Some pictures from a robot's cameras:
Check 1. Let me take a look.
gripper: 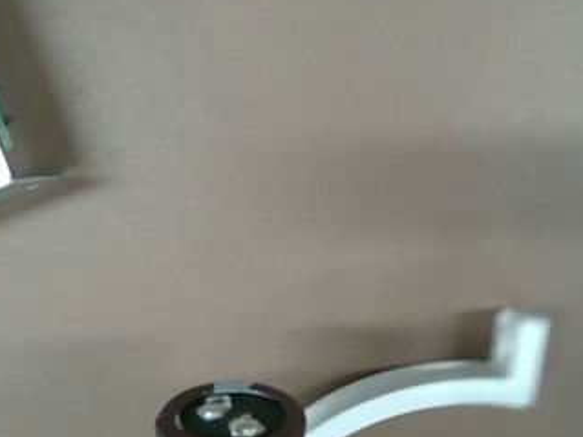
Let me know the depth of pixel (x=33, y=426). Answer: Pixel (x=33, y=426) sits about 9.1 inches away.
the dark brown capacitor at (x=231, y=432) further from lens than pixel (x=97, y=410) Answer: Nope
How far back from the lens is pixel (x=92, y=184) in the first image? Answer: Looks like 8.8 inches.
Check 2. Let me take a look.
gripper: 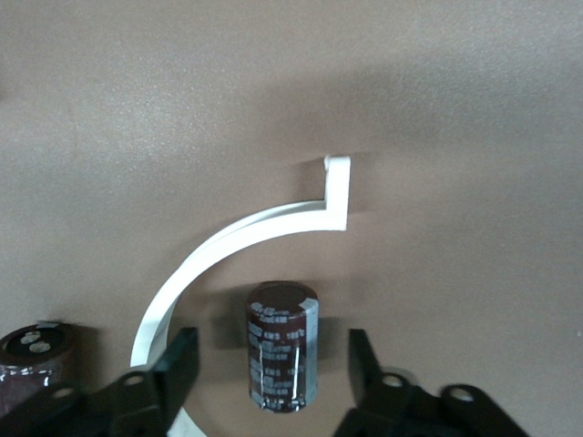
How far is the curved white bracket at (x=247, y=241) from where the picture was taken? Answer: Roughly 5.0 inches from the viewpoint.
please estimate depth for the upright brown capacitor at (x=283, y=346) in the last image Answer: Approximately 5.2 inches.
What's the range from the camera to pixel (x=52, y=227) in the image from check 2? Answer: Roughly 6.0 inches from the viewpoint.
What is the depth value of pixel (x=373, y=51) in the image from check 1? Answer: 8.6 inches or so.
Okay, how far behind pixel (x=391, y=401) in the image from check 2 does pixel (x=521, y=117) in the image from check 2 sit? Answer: Something like 1.4 inches.
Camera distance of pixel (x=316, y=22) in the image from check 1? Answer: Estimated at 8.6 inches.
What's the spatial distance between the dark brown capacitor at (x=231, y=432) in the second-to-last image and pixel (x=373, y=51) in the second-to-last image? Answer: Approximately 5.1 inches.
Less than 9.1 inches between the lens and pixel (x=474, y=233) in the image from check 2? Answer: Yep
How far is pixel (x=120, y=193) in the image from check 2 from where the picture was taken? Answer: Depth: 5.8 inches.
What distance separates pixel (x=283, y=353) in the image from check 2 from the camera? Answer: Around 5.2 inches.
